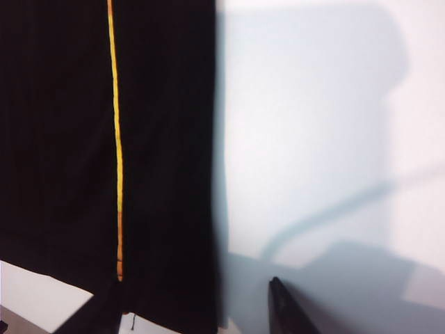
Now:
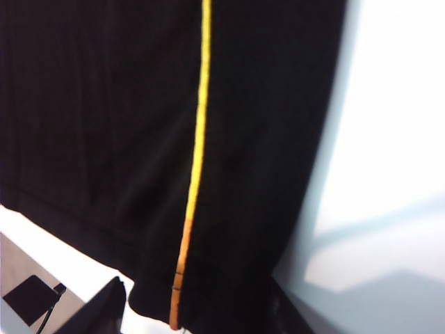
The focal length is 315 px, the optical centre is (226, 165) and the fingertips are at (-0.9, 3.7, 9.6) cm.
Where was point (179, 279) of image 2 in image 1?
[119, 266]
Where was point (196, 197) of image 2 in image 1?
[122, 191]
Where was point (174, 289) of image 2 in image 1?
[118, 276]
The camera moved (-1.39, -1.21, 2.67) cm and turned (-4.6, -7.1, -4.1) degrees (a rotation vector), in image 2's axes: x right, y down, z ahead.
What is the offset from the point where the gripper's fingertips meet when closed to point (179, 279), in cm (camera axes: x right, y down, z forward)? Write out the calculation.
Same point in image 1: (119, 266)
Lens distortion: small
With the camera's turn undone = (119, 266) rotated by (4.6, 7.1, 4.1) degrees = (157, 230)
Shift in y = 230 - 279 = -49 px
Pixels from centre = 230 - 165 = 65 px
Depth = (focal length * move down - pixels from centre * move ahead) / shift = (315 * (-1.21) - 65 * 2.67) / (-49) = (-381.15 - 173.55) / (-49) = -554.7 / (-49) = 11.3 cm
Right of the camera = (x - centre x) * depth / focal length = (179 - 226) * 11.3 / 315 = -1.7 cm
Down from the camera = (y - centre y) * depth / focal length = (279 - 165) * 11.3 / 315 = 4.1 cm
From the fingertips = (right, down, depth) - fingertips = (-1.7, 4.1, 11.3) - (-0.9, 3.7, 9.6) = (-0.8, 0.4, 1.7) cm
Between the fingers? maybe
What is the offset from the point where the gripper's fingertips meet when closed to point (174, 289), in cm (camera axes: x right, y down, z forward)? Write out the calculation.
Same point in image 1: (118, 276)
Lens distortion: small
With the camera's turn undone = (118, 276) rotated by (4.6, 7.1, 4.1) degrees = (156, 239)
Shift in y = 239 - 289 = -50 px
Pixels from centre = 239 - 165 = 74 px
Depth = (focal length * move down - pixels from centre * move ahead) / shift = (315 * (-1.21) - 74 * 2.67) / (-50) = (-381.15 - 197.58) / (-50) = -578.73 / (-50) = 11.6 cm
Right of the camera = (x - centre x) * depth / focal length = (174 - 226) * 11.6 / 315 = -1.9 cm
Down from the camera = (y - centre y) * depth / focal length = (289 - 165) * 11.6 / 315 = 4.6 cm
From the fingertips = (right, down, depth) - fingertips = (-1.9, 4.6, 11.6) - (-0.9, 3.7, 9.6) = (-1.0, 0.9, 2.0) cm
Between the fingers? maybe
